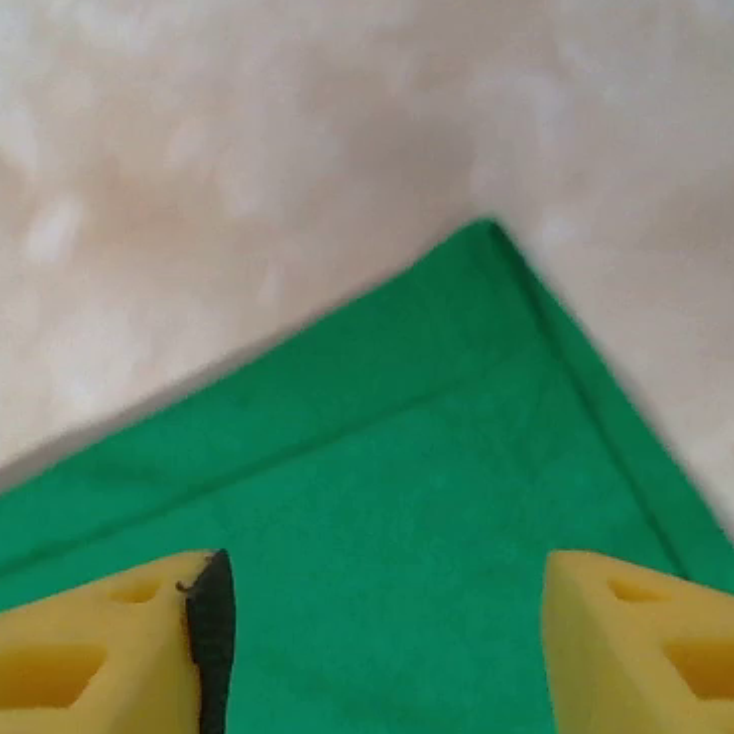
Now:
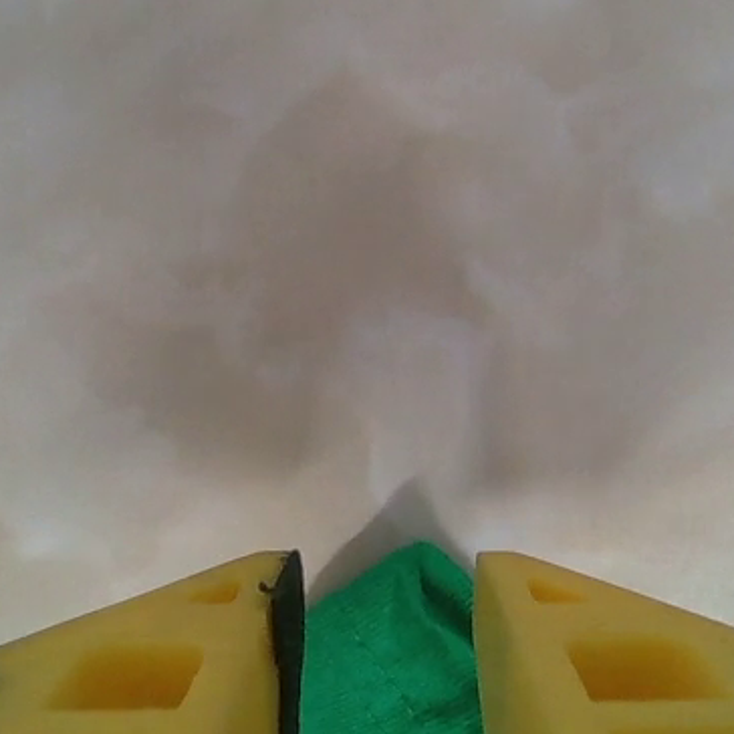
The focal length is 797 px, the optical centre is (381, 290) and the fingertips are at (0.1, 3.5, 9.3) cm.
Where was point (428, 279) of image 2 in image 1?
[534, 46]
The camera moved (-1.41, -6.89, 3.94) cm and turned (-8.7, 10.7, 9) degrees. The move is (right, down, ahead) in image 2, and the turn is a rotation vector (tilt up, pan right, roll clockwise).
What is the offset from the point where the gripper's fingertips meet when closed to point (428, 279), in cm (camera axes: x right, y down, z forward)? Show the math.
Match in image 1: (534, 46)
Lens distortion: small
Corrected for the turn = (534, 46) rotated by (8.7, -10.7, -9) degrees = (337, -100)
Parallax in y = -100 - 279 = -379 px
Pixels from centre = -100 - 290 = -390 px
Depth = (focal length * move down - pixels from centre * move ahead) / parallax = (797 * (-6.89) - (-390) * 3.94) / (-379) = (-5491.33 - (-1536.6)) / (-379) = -3954.73 / (-379) = 10.4 cm
Right of the camera = (x - centre x) * depth / focal length = (428 - 381) * 10.4 / 797 = 0.6 cm
Down from the camera = (y - centre y) * depth / focal length = (279 - 290) * 10.4 / 797 = -0.1 cm
From the fingertips = (right, down, depth) - fingertips = (0.6, -0.1, 10.4) - (0.1, 3.5, 9.3) = (0.5, -3.6, 1.1) cm
Between the fingers? no
